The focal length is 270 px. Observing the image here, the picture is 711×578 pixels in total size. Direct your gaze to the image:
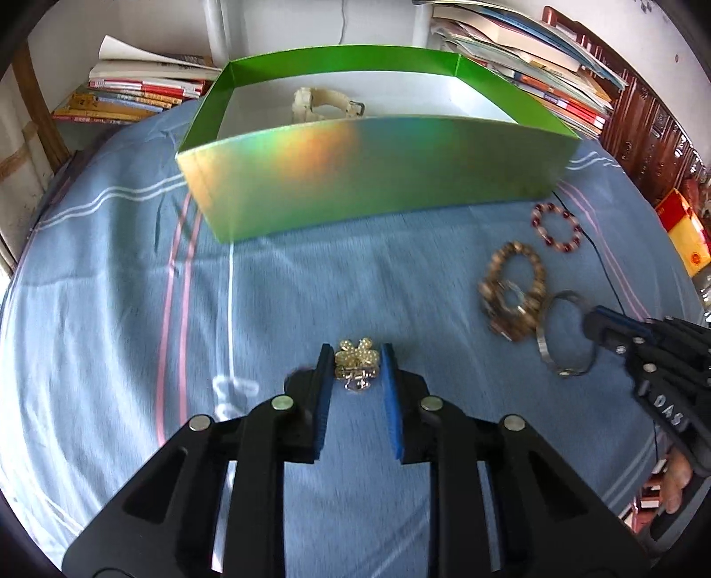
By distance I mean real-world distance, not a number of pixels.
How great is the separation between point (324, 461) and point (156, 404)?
0.096 m

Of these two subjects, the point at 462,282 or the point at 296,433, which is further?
the point at 462,282

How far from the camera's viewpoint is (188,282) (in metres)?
0.149

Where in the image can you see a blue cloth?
[111, 311]

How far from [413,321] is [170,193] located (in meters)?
0.222

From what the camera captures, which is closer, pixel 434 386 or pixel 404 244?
pixel 434 386

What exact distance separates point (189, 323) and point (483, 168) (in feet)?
0.677

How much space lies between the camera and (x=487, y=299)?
0.147 metres

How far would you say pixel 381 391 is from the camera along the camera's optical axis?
0.123 meters

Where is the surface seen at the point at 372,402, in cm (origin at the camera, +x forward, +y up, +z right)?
(12.1, -5.7, 0.8)

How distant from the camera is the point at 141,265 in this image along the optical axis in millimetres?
153

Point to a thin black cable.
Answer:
(612, 285)

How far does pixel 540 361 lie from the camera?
0.130m

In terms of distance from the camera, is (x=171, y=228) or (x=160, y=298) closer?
(x=160, y=298)

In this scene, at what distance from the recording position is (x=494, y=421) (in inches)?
4.49

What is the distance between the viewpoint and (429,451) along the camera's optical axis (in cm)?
6.5

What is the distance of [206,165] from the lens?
0.356 feet

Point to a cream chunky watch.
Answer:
(318, 100)

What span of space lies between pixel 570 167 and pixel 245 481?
1.322 feet

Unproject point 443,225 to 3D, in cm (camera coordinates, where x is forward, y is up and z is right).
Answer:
(17.7, 3.9, 6.0)
